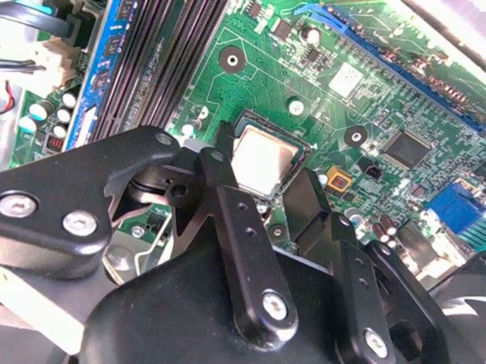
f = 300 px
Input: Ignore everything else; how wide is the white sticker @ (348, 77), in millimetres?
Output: 12 millimetres
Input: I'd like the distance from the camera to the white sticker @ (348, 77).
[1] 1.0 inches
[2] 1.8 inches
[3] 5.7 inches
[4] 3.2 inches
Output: 3
